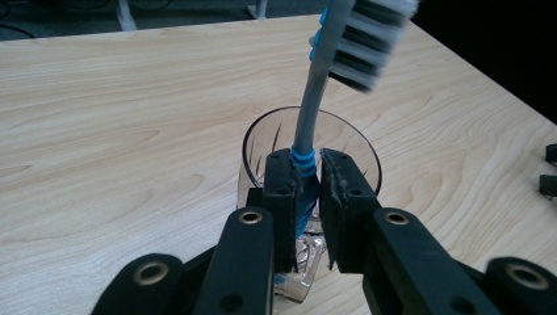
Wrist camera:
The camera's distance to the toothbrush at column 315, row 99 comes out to 0.08 metres.
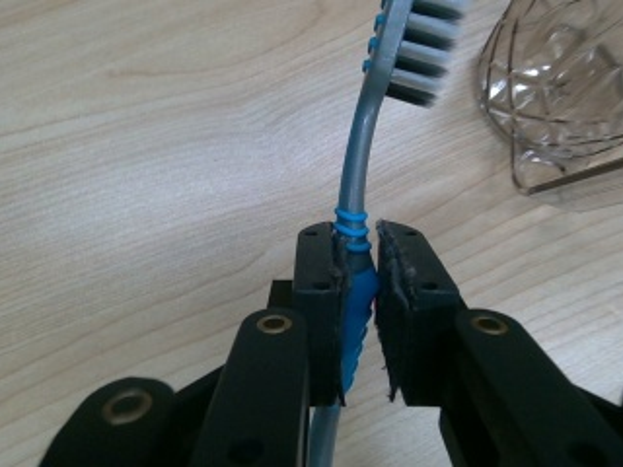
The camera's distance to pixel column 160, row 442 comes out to 0.05 metres.
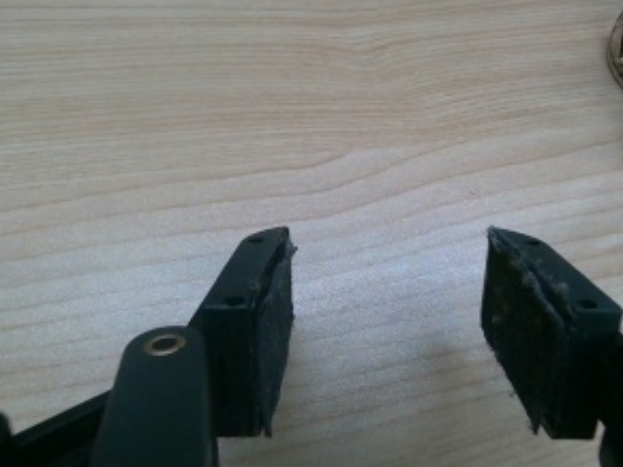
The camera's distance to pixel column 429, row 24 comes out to 0.18 metres.
